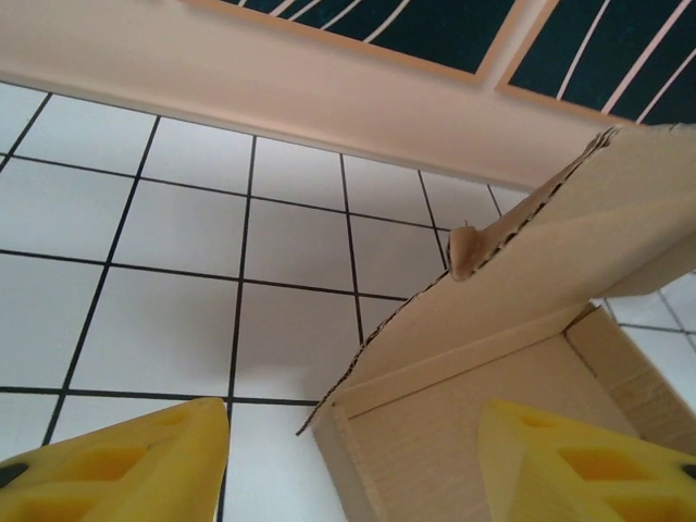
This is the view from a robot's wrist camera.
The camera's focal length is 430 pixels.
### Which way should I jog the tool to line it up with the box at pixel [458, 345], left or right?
right

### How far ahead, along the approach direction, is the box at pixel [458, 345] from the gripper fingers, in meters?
roughly 0.17 meters

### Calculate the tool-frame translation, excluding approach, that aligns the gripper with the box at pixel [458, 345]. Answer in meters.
right by 0.08 meters, down by 0.11 meters

